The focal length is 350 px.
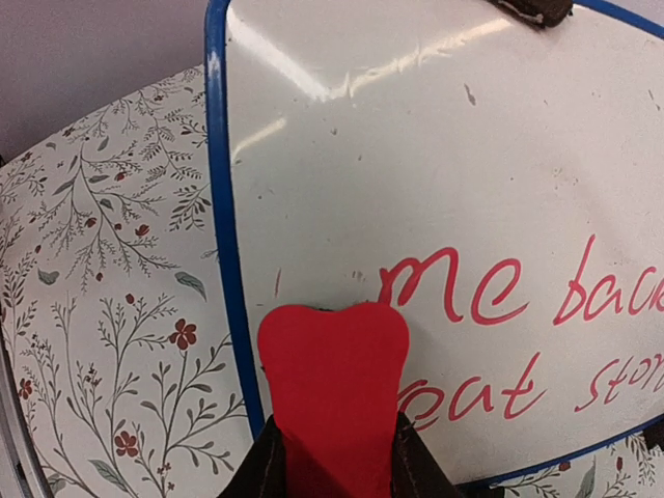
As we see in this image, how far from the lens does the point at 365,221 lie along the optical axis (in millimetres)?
95

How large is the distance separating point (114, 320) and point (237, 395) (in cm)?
9.9

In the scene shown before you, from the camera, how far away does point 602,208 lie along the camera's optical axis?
0.097 meters

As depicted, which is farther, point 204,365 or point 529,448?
point 204,365

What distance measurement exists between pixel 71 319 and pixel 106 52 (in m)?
0.356

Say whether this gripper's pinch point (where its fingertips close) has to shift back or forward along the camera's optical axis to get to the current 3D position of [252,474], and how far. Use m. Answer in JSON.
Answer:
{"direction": "back", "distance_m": 0.029}

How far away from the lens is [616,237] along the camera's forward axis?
0.330ft

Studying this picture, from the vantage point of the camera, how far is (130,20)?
1.117ft

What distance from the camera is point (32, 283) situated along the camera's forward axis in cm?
20.8

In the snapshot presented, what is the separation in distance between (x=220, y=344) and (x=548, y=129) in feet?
0.636

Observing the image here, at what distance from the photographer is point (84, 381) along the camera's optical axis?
0.172 metres

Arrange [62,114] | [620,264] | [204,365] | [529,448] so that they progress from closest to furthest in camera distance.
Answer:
[620,264] < [529,448] < [204,365] < [62,114]

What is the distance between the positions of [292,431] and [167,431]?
129 millimetres

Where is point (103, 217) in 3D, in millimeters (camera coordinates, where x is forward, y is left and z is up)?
(252, 193, 25)

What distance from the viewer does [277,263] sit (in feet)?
0.315

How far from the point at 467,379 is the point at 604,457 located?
156 mm

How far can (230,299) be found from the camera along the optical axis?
0.322 ft

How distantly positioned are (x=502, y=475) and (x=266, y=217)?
169 millimetres

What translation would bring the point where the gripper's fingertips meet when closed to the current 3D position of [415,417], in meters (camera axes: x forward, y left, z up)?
(0.026, -0.029, -0.011)

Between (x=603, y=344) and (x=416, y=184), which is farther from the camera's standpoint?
(x=603, y=344)

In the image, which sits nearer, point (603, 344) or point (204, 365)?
point (603, 344)

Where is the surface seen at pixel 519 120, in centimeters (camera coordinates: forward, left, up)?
(8.8, -5.3, 3.6)

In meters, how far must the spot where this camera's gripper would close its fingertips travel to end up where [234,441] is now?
0.102

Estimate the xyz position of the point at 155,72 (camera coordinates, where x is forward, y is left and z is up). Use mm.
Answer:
(412, 252, 246)

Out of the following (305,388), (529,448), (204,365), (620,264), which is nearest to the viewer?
(305,388)

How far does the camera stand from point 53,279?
0.213 m

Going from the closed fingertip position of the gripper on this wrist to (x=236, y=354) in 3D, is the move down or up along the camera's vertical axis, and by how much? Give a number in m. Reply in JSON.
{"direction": "up", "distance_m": 0.019}
